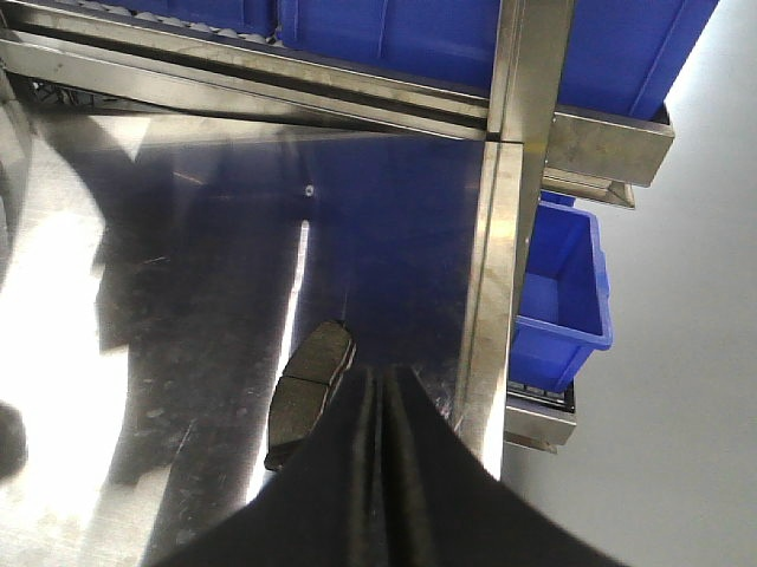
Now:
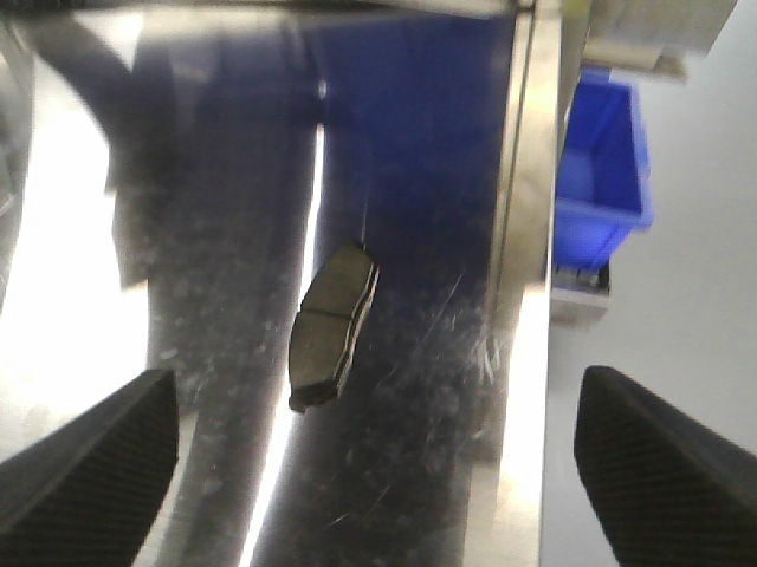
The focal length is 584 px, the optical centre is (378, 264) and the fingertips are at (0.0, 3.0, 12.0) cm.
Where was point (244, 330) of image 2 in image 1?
[228, 394]
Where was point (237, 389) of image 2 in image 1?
[217, 447]
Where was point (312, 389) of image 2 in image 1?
[289, 447]
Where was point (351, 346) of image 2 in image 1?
[327, 410]
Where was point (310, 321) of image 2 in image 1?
[291, 386]
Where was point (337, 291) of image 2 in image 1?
[318, 361]
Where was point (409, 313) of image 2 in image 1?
[382, 383]
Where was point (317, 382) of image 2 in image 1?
[294, 440]
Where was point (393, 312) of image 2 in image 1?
[367, 381]
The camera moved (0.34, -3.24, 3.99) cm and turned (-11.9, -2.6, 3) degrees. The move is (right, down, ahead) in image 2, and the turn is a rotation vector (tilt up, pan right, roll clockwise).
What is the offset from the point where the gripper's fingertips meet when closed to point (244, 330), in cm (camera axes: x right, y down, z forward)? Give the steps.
Same point in image 1: (228, 394)
Lens distortion: small
Without the rotation = (228, 394) rotated by (11.9, 2.6, -3) degrees = (263, 277)
Disparity in y = 277 - 330 = -53 px
Pixels from centre = 277 - 264 = 13 px
Depth = (focal length · move down - pixels from centre · move ahead) / disparity = (584 · (-3.24) - 13 · 3.99) / (-53) = (-1892.16 - 51.87) / (-53) = -1944.03 / (-53) = 36.7 cm
Right of the camera = (x - centre x) · depth / focal length = (244 - 378) · 36.7 / 584 = -8.4 cm
Down from the camera = (y - centre y) · depth / focal length = (330 - 264) · 36.7 / 584 = 4.1 cm
Offset = (right, down, depth) - fingertips = (-8.4, 4.1, 36.7) - (0.0, 3.0, 12.0) = (-8.4, 1.1, 24.7) cm
Is that point where the fingertips would close? no
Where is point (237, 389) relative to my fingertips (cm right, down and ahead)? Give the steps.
Same point in image 1: (217, 447)
Lens distortion: small
Without the rotation = (217, 447) rotated by (11.9, 2.6, -3) degrees = (258, 326)
Disparity in y = 326 - 389 = -63 px
Pixels from centre = 326 - 264 = 62 px
Depth = (focal length · move down - pixels from centre · move ahead) / disparity = (584 · (-3.24) - 62 · 3.99) / (-63) = (-1892.16 - 247.38) / (-63) = -2139.54 / (-63) = 34.0 cm
Right of the camera = (x - centre x) · depth / focal length = (237 - 378) · 34.0 / 584 = -8.2 cm
Down from the camera = (y - centre y) · depth / focal length = (389 - 264) · 34.0 / 584 = 7.3 cm
Offset = (right, down, depth) - fingertips = (-8.2, 7.3, 34.0) - (0.0, 3.0, 12.0) = (-8.2, 4.3, 22.0) cm
Is that point where the fingertips would close? no
